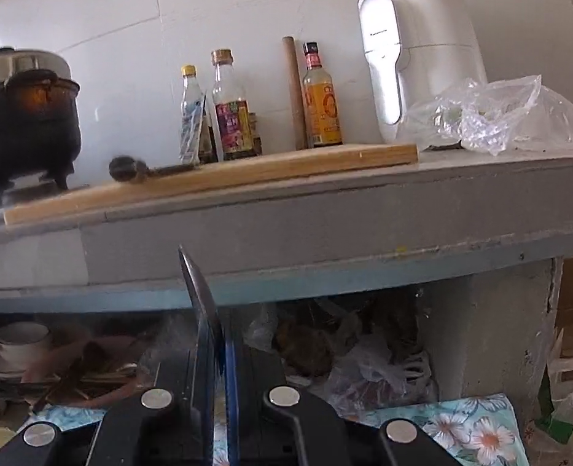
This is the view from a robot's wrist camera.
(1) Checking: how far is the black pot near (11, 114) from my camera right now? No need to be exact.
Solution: Estimated at 46cm.
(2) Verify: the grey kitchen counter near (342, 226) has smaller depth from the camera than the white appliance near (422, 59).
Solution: yes
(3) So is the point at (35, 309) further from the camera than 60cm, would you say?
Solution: no
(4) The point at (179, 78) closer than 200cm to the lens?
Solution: yes
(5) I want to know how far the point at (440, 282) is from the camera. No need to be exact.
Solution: It's roughly 45cm from the lens.
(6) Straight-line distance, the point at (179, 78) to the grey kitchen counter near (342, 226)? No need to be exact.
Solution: It's about 69cm.
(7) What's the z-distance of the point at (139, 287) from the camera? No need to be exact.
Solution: 32cm from the camera.
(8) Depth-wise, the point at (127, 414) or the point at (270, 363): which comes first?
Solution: Looks like the point at (127, 414).
